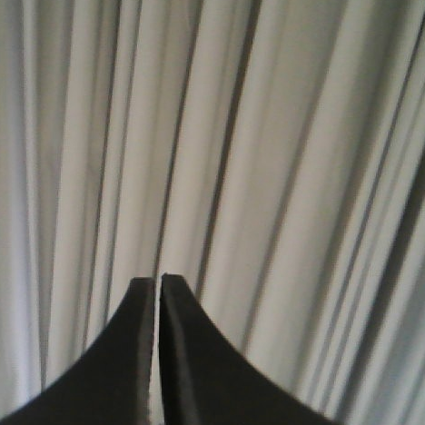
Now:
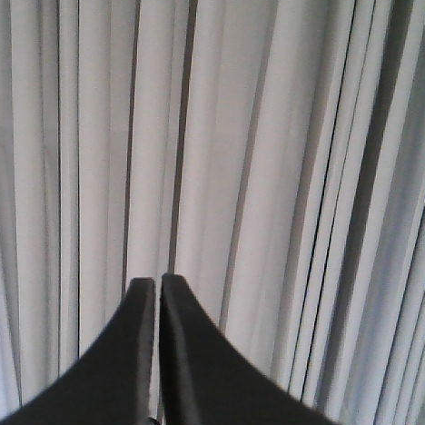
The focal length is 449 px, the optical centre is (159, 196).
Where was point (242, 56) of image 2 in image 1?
[291, 97]
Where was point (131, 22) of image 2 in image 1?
[184, 56]
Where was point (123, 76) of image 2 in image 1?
[171, 108]
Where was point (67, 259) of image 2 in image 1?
[101, 276]
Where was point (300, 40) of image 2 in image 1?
[352, 86]
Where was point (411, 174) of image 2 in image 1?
out of view
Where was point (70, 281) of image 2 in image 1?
[101, 297]
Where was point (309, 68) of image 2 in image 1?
[358, 114]
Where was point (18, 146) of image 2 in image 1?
[65, 167]
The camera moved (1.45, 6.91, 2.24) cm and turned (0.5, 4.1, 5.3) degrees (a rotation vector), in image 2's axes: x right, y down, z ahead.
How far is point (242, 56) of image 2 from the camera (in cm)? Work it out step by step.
In image 1: (291, 97)
Lens distortion: small
Without the rotation = (291, 97) rotated by (-0.5, -4.1, -5.3) degrees = (247, 93)
Shift in y = 93 − 56 = 37 px
Pixels from centre = 93 − 196 = -103 px
Depth = (focal length × move down − pixels from centre × move ahead) / shift = (449 × 6.91 − (-103) × 2.24) / 37 = (3102.59 − (-230.72)) / 37 = 3333.31 / 37 = 90.1 cm
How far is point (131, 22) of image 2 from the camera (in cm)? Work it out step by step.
In image 1: (184, 56)
Lens distortion: small
Without the rotation = (184, 56) rotated by (-0.5, -4.1, -5.3) degrees = (139, 60)
Shift in y = 60 − 22 = 38 px
Pixels from centre = 60 − 196 = -136 px
Depth = (focal length × move down − pixels from centre × move ahead) / shift = (449 × 6.91 − (-136) × 2.24) / 38 = (3102.59 − (-304.64)) / 38 = 3407.23 / 38 = 89.7 cm
